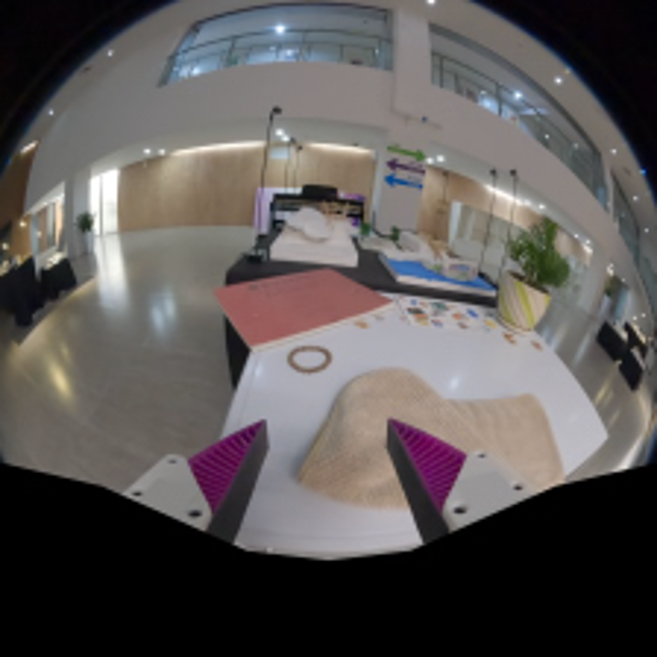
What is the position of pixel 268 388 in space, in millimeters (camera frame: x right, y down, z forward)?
(-86, 87, 353)

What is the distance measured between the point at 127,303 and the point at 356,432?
2714mm

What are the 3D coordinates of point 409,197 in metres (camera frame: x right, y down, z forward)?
(1.148, -1.856, 3.220)

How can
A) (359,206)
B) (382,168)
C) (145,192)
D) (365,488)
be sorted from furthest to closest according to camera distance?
(145,192)
(359,206)
(382,168)
(365,488)

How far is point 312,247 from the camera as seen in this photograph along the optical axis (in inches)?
37.63

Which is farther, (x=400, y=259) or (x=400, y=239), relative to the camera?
(x=400, y=239)

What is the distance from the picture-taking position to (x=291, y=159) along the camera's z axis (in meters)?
4.624

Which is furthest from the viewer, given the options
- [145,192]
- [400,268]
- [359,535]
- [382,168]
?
[145,192]

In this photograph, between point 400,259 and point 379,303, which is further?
point 400,259

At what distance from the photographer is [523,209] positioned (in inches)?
191.14

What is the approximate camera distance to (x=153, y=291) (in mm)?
2249

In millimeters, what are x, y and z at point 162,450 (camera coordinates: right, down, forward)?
(-784, 579, 912)

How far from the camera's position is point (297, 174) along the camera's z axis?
482.7cm

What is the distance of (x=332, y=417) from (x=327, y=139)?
16.635 feet

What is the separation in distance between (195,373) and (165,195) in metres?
5.727

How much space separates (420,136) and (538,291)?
3.473m

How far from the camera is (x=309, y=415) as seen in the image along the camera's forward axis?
1.053 ft

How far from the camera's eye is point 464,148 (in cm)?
270.0

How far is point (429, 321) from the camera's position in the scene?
23.33 inches

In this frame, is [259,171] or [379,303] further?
[259,171]

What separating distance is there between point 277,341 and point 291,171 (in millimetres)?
5552

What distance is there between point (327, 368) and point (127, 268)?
3.892 metres

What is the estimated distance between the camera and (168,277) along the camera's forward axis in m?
2.601
